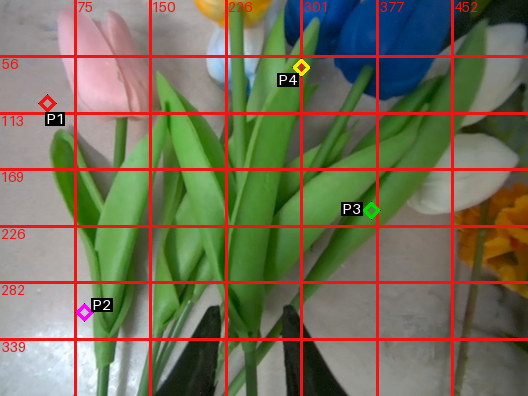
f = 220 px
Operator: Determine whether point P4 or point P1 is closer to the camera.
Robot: Point P4.
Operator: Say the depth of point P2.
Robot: The depth is 11.0 centimeters.
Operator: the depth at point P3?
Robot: 9.3 centimeters or so.
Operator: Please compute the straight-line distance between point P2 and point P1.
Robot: I'd say 10.6 centimeters.
